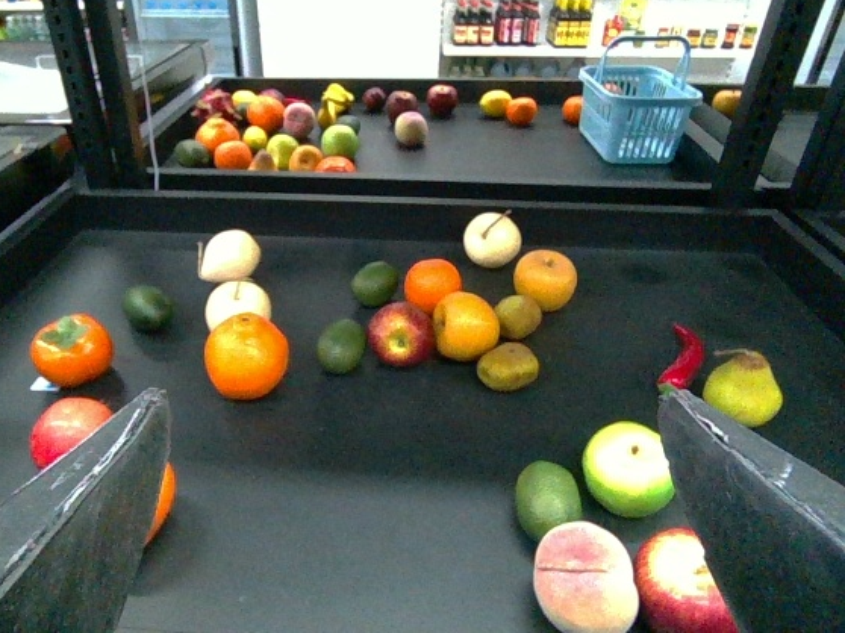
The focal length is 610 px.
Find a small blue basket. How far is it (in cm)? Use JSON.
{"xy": [635, 124], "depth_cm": 128.2}
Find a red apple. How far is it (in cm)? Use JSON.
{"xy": [76, 417], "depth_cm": 59.2}
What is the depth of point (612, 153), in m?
1.315
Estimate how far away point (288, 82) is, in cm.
172.1
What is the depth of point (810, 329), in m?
0.796
